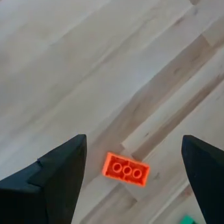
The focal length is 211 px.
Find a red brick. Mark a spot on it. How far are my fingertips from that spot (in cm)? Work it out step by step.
Where the fingertips would meet: at (138, 146), depth ≈ 11.0 cm
Red brick: at (126, 170), depth ≈ 31.6 cm
Forward = object depth - fingertip depth = 31.6 - 11.0 = 20.6 cm
Right of the fingertips ≈ 0.1 cm
Down from the fingertips ≈ 7.3 cm
Straight-line distance = sqrt(forward^2 + right^2 + down^2) = sqrt(20.6^2 + 0.1^2 + 7.3^2) = 21.9 cm
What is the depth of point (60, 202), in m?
0.070
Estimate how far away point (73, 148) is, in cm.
8.6
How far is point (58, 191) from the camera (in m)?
0.068
